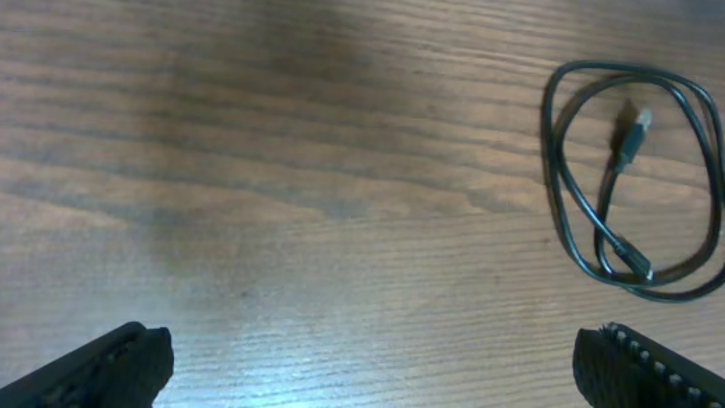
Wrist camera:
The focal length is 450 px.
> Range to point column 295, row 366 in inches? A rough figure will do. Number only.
8
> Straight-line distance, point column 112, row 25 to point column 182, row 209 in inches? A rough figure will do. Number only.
4
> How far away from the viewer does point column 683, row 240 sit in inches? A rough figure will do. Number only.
11
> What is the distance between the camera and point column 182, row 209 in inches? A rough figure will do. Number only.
8
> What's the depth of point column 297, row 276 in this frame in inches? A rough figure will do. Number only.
9
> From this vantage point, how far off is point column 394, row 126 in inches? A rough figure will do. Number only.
9
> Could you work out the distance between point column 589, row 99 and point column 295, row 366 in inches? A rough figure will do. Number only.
9
